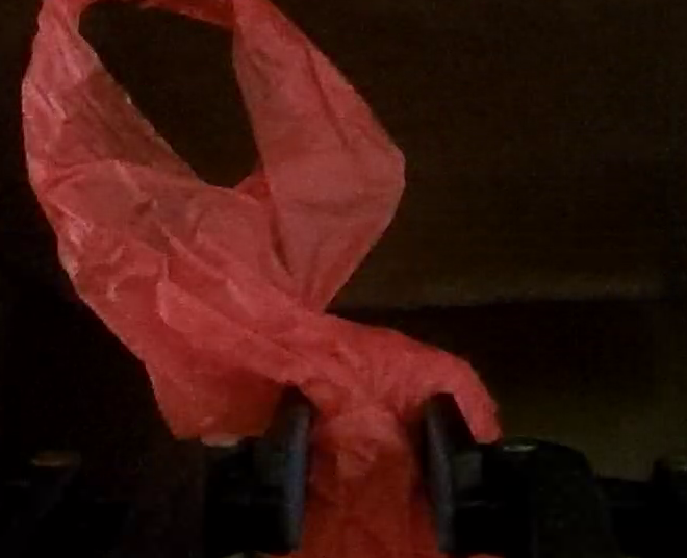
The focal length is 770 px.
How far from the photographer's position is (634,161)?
1.321ft

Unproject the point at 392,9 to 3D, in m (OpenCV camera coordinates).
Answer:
(0.021, -0.114, 0.322)

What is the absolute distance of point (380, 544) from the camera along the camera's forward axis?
0.127 meters

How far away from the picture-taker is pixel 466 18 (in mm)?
322

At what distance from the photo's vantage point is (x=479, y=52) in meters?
0.342

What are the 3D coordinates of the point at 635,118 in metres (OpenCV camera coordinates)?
(0.145, -0.079, 0.369)

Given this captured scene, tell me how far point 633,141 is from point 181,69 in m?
0.233

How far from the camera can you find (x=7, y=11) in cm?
33.9

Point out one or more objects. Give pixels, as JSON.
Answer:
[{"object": "red plastic bag", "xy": [222, 238]}]

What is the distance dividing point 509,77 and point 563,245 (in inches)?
6.86

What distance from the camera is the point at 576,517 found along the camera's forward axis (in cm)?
7.9

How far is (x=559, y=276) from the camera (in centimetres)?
53.7

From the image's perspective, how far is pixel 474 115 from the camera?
0.386 meters
